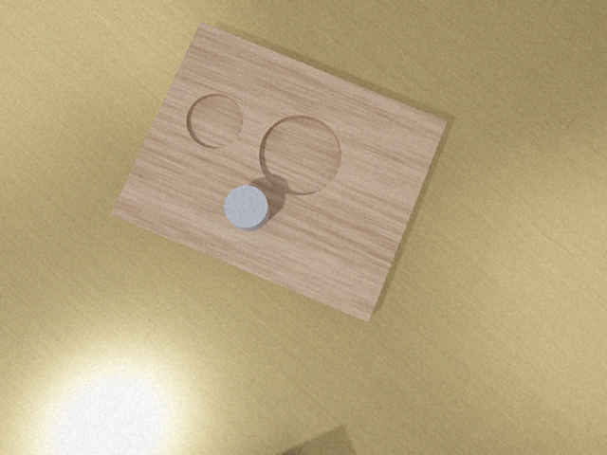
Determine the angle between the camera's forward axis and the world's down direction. 7°
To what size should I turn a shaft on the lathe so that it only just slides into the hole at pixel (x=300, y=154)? 46 mm
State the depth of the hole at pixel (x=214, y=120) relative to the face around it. 4 mm
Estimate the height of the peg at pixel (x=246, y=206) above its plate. 18 mm
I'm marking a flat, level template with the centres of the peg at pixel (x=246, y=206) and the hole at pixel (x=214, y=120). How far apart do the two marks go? 55 mm
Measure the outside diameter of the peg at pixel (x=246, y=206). 22 mm
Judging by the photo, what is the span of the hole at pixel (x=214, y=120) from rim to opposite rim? 32 mm
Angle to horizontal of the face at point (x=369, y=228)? 0°
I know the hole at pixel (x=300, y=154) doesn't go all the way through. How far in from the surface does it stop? 6 mm
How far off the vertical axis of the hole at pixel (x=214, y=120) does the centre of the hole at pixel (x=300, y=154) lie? 52 mm
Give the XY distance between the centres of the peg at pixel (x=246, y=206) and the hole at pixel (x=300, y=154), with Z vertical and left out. 42 mm
